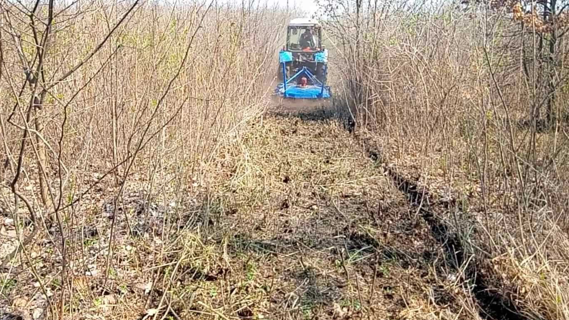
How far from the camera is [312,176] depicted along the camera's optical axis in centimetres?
580

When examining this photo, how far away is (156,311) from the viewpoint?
9.02 ft

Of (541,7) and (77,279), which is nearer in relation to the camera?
(77,279)

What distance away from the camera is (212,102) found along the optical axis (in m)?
5.72

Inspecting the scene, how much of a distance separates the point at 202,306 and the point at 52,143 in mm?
2288

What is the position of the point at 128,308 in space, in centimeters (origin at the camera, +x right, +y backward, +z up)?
(-87, -290, -83)

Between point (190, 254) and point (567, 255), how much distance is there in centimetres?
237

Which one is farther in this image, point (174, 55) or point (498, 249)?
point (174, 55)

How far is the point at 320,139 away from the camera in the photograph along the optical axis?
799 cm

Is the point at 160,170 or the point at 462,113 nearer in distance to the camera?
the point at 160,170

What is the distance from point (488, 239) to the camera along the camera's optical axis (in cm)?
354

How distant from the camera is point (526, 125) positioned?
381 cm

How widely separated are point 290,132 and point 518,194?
5.28 meters

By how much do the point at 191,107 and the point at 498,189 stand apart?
10.1ft

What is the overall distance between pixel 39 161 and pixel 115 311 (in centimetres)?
100

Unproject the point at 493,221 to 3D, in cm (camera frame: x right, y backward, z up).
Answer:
(150, -368, -44)

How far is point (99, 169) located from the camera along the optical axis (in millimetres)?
5175

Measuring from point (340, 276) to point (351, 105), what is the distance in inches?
237

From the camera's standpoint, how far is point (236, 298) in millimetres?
3175

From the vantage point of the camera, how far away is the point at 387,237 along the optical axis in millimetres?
4057

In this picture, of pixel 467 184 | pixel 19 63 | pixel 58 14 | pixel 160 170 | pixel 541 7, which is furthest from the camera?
pixel 541 7

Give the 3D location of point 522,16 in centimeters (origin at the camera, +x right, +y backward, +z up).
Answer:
(192, -410, 116)

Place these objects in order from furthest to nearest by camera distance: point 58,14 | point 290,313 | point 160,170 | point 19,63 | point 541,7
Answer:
point 541,7 → point 160,170 → point 19,63 → point 290,313 → point 58,14
